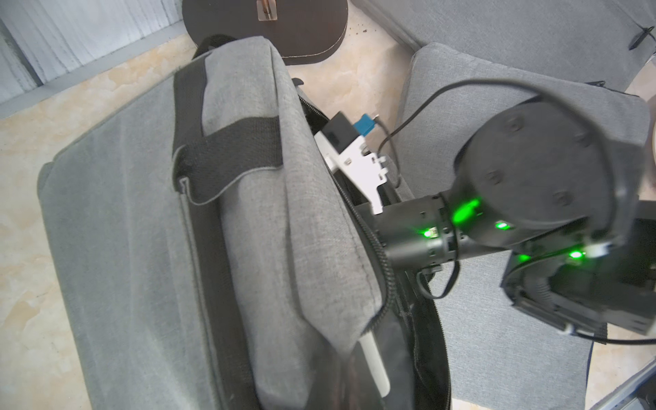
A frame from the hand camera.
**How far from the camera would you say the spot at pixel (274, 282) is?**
Roughly 104 millimeters.

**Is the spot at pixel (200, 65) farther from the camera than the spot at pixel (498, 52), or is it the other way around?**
The spot at pixel (498, 52) is further away.

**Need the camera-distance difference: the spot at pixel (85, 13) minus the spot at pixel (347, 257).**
The spot at pixel (85, 13) is 176 millimeters farther back.

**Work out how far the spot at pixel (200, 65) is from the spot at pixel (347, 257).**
168 millimeters or so.

